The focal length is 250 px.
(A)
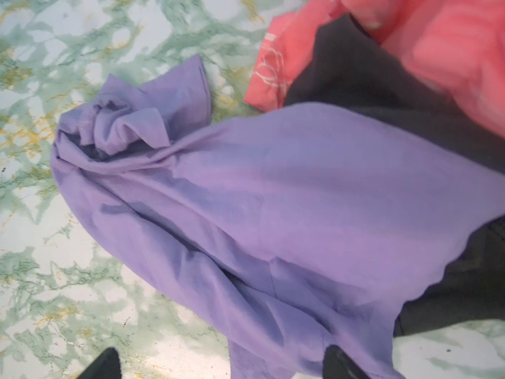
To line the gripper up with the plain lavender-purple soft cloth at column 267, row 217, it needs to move four centimetres to the right.
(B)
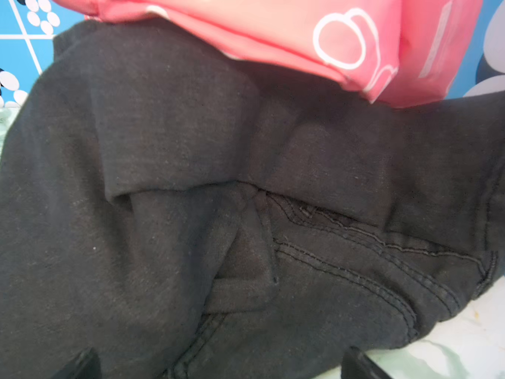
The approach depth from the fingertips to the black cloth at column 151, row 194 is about four centimetres.
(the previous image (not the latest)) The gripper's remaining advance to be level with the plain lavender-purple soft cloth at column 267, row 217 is twelve centimetres.
